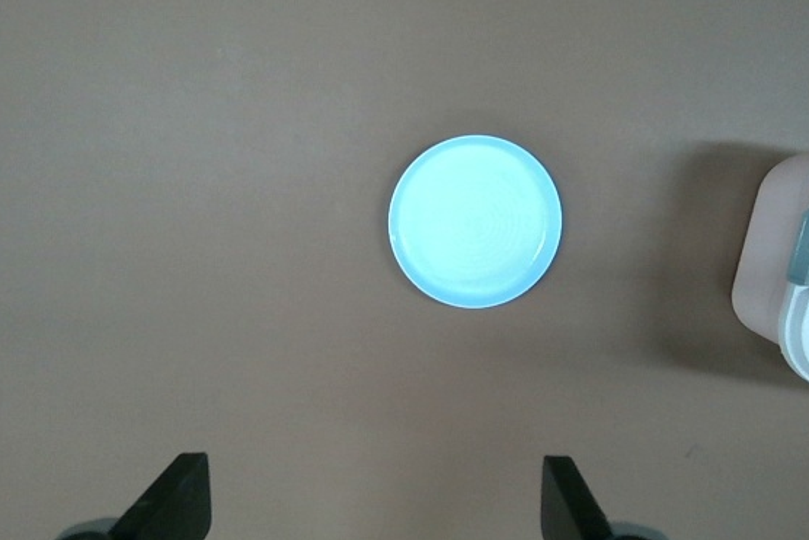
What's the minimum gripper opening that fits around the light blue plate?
7.3 inches
